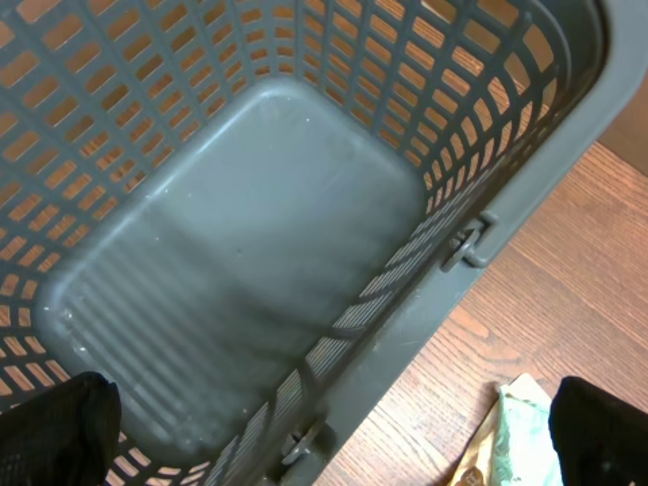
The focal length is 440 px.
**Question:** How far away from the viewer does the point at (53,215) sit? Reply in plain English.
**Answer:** The distance from the camera to the point at (53,215) is 36.6 centimeters.

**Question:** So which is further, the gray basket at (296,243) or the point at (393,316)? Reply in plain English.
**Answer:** Looking at the gray basket at (296,243) and the point at (393,316), the one further back is the gray basket at (296,243).

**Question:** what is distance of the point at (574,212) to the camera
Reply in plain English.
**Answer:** The point at (574,212) sits 47.5 centimeters from the camera.

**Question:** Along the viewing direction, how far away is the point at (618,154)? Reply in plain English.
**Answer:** From where the picture was taken, the point at (618,154) is about 49.5 centimeters away.

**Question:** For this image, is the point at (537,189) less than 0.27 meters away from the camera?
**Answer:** yes

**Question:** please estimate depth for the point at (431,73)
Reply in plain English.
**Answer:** The camera is separated from the point at (431,73) by 33.0 centimeters.

